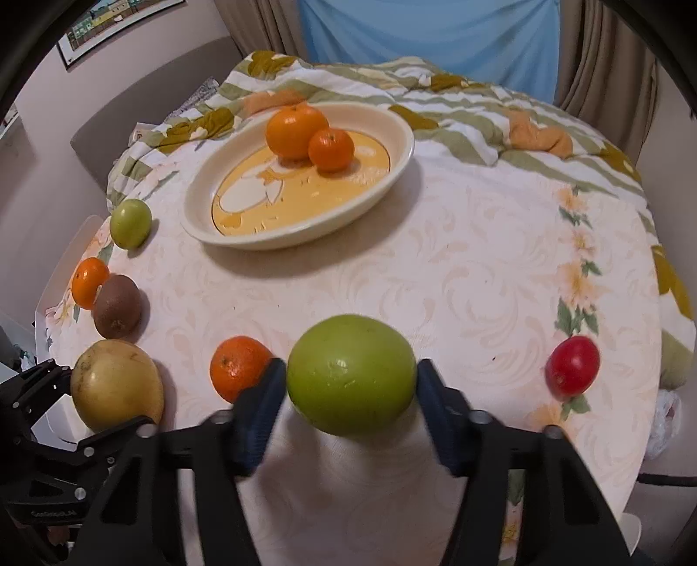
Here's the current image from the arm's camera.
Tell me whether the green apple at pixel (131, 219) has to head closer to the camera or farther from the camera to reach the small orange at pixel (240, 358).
Closer.
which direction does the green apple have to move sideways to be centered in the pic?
Right.
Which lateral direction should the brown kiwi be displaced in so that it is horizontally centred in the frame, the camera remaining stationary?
Right.
